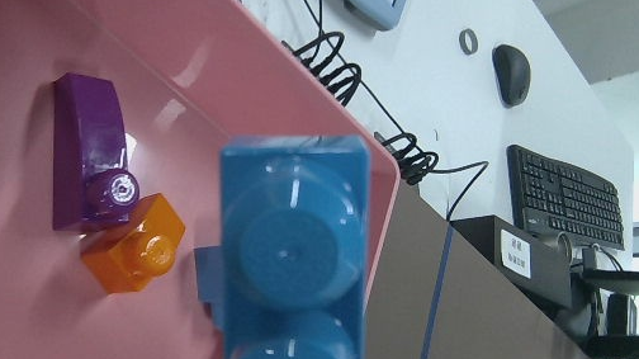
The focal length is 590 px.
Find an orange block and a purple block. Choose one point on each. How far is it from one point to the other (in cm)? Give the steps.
Orange block: pixel (135, 253), depth ≈ 33.2 cm
Purple block: pixel (94, 184), depth ≈ 32.7 cm
Offset across the image ≈ 4.4 cm
Depth offset = 33.2 - 32.7 = 0.5 cm
Straight-line distance = √(offset across the image² + depth offset²) = √(4.4² + 0.5²) = 4.4 cm
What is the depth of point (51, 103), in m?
0.370
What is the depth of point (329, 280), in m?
0.112
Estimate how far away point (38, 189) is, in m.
0.355
